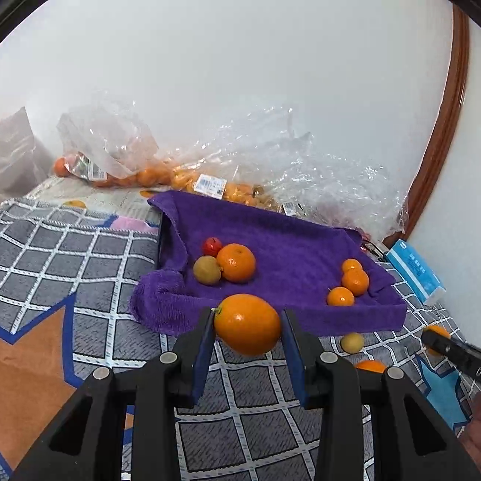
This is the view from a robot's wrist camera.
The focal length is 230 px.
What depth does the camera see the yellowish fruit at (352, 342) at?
204 millimetres.
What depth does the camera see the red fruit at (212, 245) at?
247 millimetres.
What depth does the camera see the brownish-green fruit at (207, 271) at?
207 millimetres.
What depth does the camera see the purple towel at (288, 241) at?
368 millimetres.
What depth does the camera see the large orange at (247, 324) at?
103 millimetres.
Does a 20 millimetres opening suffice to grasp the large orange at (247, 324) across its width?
No.
